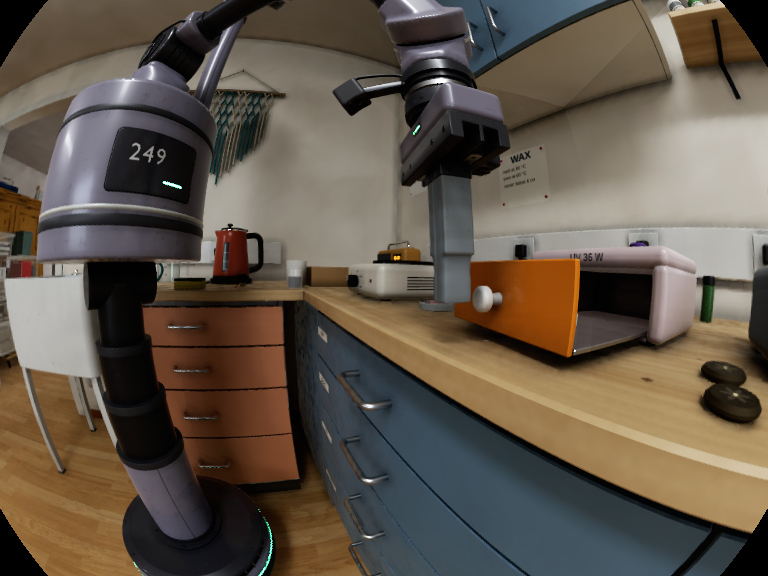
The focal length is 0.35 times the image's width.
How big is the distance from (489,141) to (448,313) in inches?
10.79

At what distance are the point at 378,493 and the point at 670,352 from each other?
44.1cm

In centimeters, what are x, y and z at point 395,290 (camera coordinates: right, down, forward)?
(2.2, 0.5, 51.4)

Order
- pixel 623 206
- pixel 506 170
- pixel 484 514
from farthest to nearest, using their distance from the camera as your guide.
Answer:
pixel 506 170 → pixel 623 206 → pixel 484 514

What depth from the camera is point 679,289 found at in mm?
150

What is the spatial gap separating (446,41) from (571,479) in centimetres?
35.1

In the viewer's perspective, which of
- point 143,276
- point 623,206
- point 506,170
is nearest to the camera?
point 143,276

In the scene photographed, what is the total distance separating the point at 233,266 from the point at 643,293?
1.15 meters

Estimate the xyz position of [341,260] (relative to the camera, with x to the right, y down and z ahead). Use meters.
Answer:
(-0.233, -0.151, 1.447)

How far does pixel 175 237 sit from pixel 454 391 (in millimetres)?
398

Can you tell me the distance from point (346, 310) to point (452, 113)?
1.020 ft

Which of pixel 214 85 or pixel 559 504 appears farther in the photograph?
pixel 214 85

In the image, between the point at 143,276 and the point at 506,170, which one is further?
the point at 506,170

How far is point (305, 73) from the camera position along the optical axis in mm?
1232

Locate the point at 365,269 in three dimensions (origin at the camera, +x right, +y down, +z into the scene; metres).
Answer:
(-0.039, -0.039, 0.562)

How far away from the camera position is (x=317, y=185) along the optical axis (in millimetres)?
1353

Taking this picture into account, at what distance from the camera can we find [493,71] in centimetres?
49.2

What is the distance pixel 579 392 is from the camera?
0.11m

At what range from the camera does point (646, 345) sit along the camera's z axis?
0.548 feet

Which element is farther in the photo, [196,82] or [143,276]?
[196,82]

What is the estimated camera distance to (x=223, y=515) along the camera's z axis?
40.9 cm

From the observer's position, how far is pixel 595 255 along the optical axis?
225mm

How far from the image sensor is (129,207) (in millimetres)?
215
